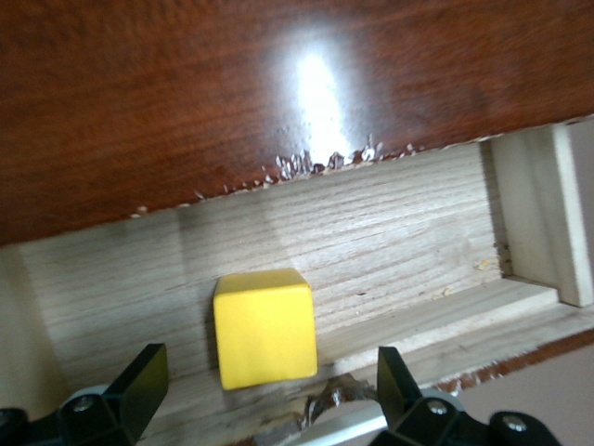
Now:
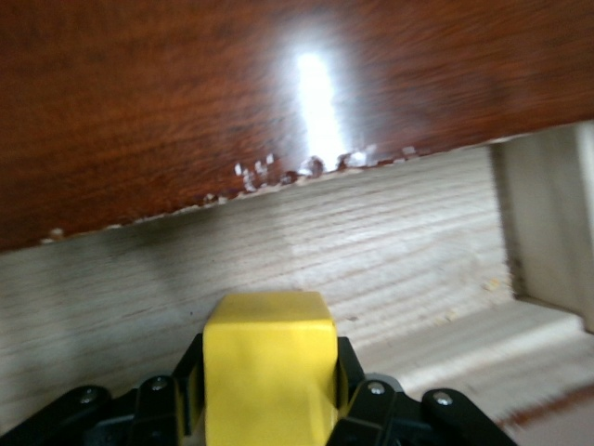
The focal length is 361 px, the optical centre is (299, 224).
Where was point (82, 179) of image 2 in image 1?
[161, 169]
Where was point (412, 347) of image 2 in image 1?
[412, 318]
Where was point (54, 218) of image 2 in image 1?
[140, 198]
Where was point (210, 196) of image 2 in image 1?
[257, 182]
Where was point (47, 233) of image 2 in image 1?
[135, 210]
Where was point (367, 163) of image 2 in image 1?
[375, 157]
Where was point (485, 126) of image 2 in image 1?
[470, 128]
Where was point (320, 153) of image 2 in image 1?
[339, 150]
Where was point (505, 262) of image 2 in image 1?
[494, 245]
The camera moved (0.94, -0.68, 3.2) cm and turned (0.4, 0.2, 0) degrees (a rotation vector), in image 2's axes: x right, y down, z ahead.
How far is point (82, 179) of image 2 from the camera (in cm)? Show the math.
Same point in image 1: (161, 169)
Lens distortion: small
Corrected for the turn = (161, 169) rotated by (-0.4, -0.2, 0) degrees = (160, 172)
Shift in x = 160 - 82 = 78 px
Pixels from centre = 160 - 299 = -139 px
Depth = (focal length · move right - pixels from centre · move ahead) / shift = (361 · 0.94 - (-139) · 3.2) / 78 = (339.34 - (-444.8)) / 78 = 784.14 / 78 = 10.1 cm
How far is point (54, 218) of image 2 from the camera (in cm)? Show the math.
Same point in image 1: (140, 198)
Lens distortion: small
Corrected for the turn = (140, 198) rotated by (-0.4, -0.2, 0) degrees = (139, 200)
Shift in x = 139 - 54 = 85 px
Pixels from centre = 139 - 299 = -160 px
Depth = (focal length · move right - pixels from centre · move ahead) / shift = (361 · 0.94 - (-160) · 3.2) / 85 = (339.34 - (-512)) / 85 = 851.34 / 85 = 10.0 cm
